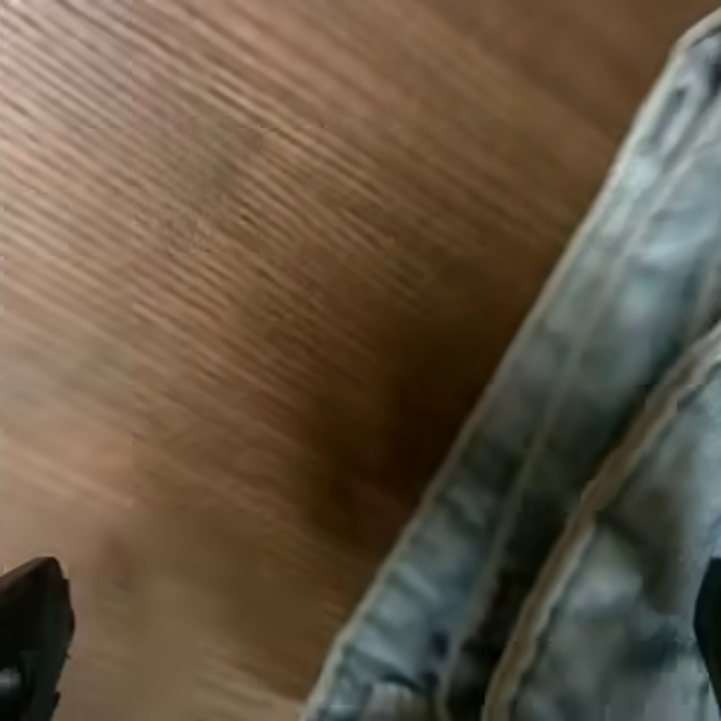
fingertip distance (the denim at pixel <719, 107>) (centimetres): 10
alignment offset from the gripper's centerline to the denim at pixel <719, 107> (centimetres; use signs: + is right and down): (6, -6)
